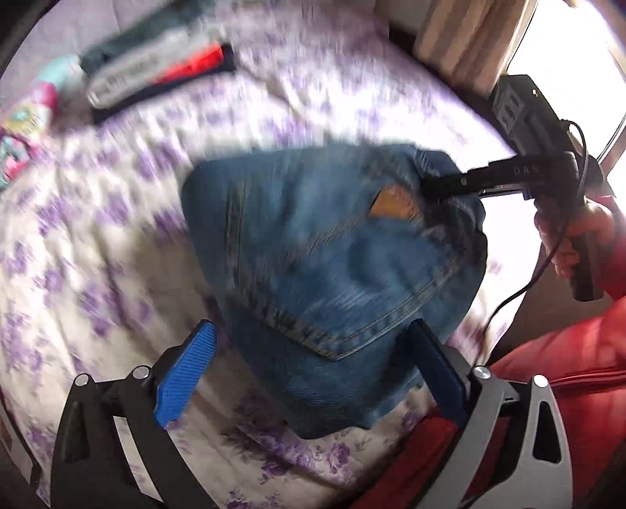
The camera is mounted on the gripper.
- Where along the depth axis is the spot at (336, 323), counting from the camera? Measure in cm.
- approx. 10.3 centimetres
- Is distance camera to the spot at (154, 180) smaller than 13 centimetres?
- nope
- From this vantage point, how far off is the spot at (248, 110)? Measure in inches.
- approx. 10.9 inches
